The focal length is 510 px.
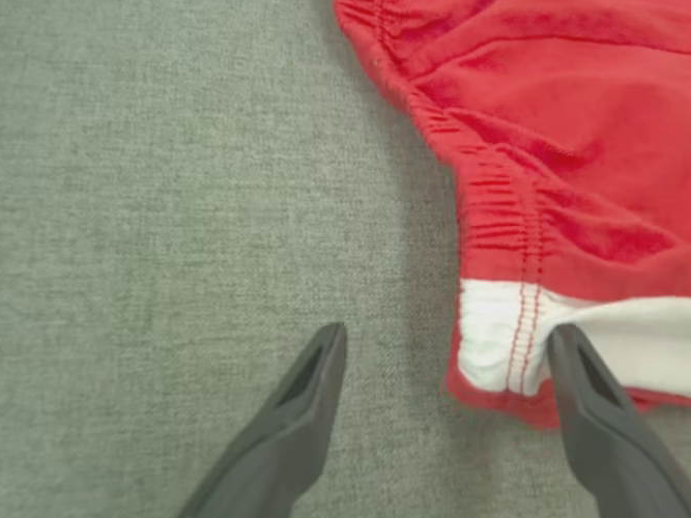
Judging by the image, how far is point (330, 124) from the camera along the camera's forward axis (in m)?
0.150

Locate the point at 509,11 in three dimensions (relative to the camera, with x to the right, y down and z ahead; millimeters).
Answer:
(54, -83, 168)

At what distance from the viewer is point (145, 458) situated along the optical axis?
0.351 ft

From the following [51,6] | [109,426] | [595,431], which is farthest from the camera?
[51,6]

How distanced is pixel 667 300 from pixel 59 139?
0.157 metres

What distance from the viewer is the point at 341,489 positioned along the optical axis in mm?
107

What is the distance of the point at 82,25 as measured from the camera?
16.1 cm

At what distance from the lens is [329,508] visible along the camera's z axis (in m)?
0.105

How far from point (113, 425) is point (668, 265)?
0.442 ft

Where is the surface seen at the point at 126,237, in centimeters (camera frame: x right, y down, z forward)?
(-4.9, -0.5, 12.8)

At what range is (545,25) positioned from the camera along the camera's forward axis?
17.0 centimetres

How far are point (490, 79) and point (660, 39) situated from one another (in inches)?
3.29

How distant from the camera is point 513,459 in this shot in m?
0.112

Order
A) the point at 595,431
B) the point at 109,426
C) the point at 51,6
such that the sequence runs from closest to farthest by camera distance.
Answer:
the point at 595,431, the point at 109,426, the point at 51,6

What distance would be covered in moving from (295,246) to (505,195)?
53mm

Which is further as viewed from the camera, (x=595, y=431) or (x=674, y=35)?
(x=674, y=35)

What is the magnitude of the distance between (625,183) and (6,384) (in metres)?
0.162

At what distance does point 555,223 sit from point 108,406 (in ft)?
0.367

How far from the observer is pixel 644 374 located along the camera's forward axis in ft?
0.382

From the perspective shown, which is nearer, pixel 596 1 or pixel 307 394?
pixel 307 394

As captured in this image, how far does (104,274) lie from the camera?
123 millimetres

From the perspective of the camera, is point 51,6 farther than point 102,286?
Yes

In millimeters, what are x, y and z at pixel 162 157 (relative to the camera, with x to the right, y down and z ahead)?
(-45, -25, 139)
